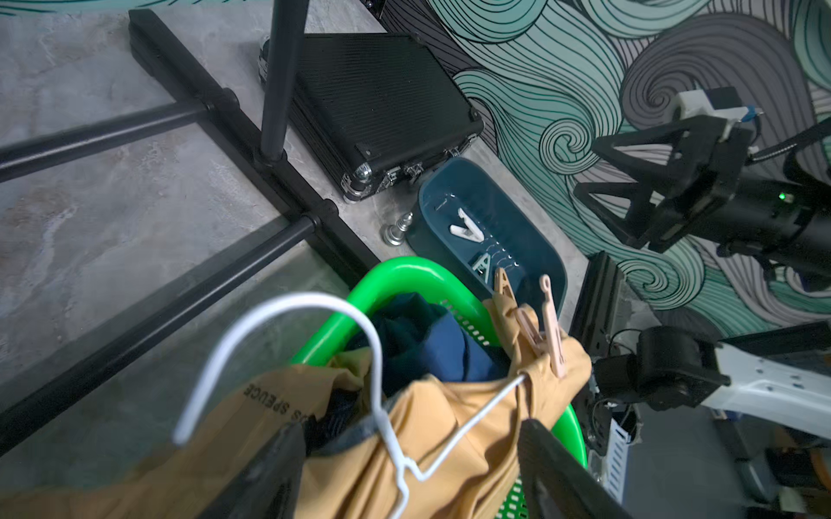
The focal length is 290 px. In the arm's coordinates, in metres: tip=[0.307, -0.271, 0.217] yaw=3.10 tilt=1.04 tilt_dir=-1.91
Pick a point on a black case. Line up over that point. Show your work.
Black case: at (382, 116)
Where the gripper would land: (366, 430)
Offset right in the image: about 0.032 m
Offset up in the image: about 0.344 m
Image right, in the arm's axes = (cos(yaw), sin(yaw)) = (cos(3.10), sin(3.10)) = (-0.999, 0.042)
Image up, in the arm's axes = (-sin(yaw), cos(yaw)) = (-0.042, -0.999)
Move = offset right * image right + offset up * image up = 0.032 * (-0.999, 0.042) + 0.344 * (-0.042, -0.999) = (-0.046, -0.342) m
Goal = tip + move = (0.307, -0.271) + (-0.046, -0.342) = (0.261, -0.613) m
Length of the move = sqrt((-0.046)^2 + (-0.342)^2) = 0.345 m
Lined up before the move (within 0.02 m)? 0.345 >= 0.02, so no
